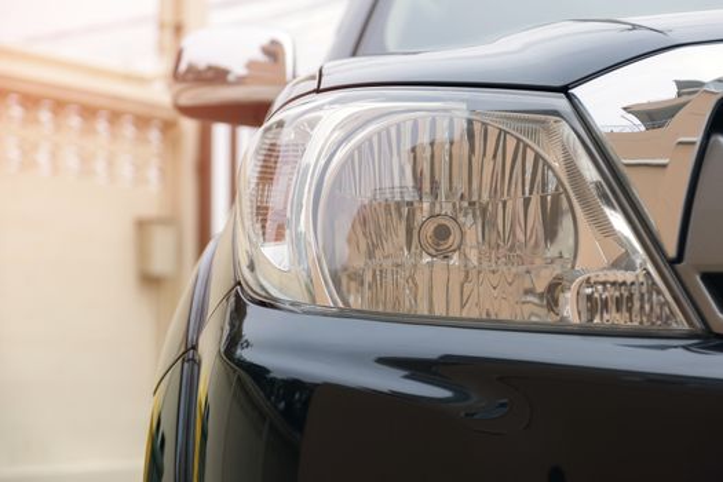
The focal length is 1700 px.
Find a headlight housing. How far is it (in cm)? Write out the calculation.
Position in the image: (439, 212)
Edges: (241, 179), (642, 249)
Apparent size = sqrt((642 - 241)**2 + (249 - 179)**2) = 407 px
Actual size ~ 45.5 cm
Depth = focal length * actual size / apparent size = 1700 * 45.5 / 407 = 190.0 cm
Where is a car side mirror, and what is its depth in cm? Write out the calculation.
Position in the image: (232, 73)
Edges: (172, 94), (292, 54)
Apparent size = sqrt((292 - 172)**2 + (94 - 54)**2) = 126 px
Actual size ~ 20.2 cm
Depth = focal length * actual size / apparent size = 1700 * 20.2 / 126 = 272.5 cm
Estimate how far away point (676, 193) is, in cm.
182.9
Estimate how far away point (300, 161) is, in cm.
198.1
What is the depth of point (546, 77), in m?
1.929
